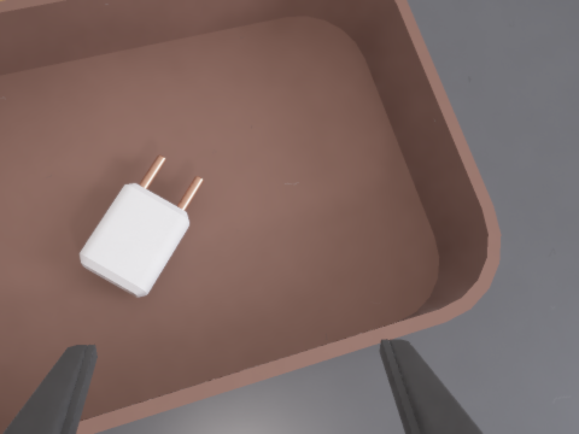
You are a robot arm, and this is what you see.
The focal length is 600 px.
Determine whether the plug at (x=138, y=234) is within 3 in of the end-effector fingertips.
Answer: no
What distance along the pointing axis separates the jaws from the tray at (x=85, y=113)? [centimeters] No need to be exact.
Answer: 15
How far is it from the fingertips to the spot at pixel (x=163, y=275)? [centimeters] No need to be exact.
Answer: 12
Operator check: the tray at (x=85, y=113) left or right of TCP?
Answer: left
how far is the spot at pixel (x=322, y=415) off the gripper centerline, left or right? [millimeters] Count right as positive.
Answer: 36
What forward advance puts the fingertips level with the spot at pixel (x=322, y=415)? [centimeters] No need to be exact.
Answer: 7
